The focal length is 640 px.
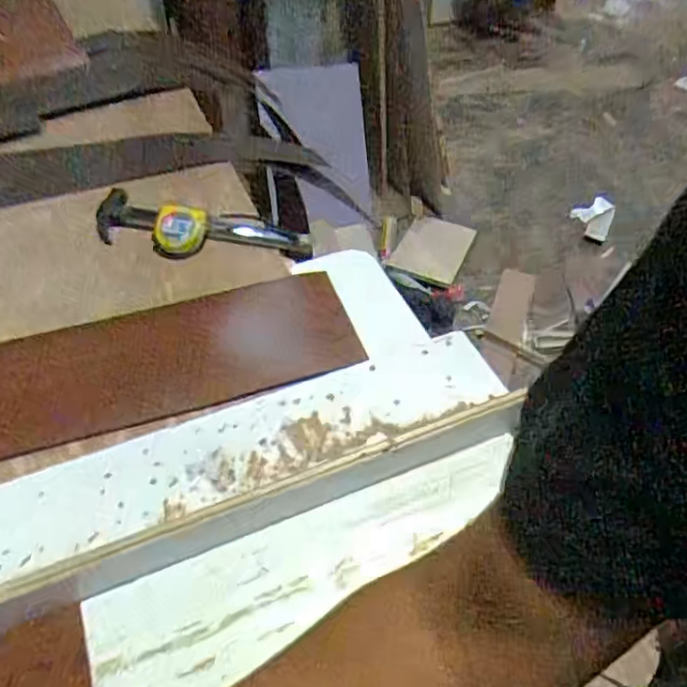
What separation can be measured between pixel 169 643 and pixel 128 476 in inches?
6.60

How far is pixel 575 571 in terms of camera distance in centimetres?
33.4

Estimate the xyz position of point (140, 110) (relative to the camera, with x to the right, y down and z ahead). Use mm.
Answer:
(-352, -404, 1109)

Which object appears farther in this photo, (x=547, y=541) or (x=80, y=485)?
(x=80, y=485)

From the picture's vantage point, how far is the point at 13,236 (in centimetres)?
86.7

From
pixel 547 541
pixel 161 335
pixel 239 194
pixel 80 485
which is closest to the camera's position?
pixel 547 541

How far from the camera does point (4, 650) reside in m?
0.532

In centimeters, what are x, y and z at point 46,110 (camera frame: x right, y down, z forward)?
(-50.6, -39.7, 109.1)

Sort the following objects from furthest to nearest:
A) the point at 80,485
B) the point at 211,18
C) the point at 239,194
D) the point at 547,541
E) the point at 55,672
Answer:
the point at 239,194, the point at 211,18, the point at 80,485, the point at 55,672, the point at 547,541

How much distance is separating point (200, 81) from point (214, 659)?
0.940 meters

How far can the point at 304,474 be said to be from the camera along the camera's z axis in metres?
0.646

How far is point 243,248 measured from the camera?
0.914 metres

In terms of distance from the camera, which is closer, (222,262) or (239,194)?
(222,262)

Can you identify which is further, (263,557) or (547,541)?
(263,557)

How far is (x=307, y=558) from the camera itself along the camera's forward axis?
1.957 ft

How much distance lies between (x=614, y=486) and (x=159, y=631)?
41.0 centimetres

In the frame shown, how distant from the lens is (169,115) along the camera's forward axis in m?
1.121

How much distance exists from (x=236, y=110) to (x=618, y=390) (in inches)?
38.84

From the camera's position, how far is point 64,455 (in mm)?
673

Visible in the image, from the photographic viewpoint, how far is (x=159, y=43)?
100.5 cm

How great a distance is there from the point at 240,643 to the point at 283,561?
0.078 metres

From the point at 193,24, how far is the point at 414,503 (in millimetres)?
728

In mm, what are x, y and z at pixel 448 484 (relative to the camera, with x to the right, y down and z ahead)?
(107, 144, 652)
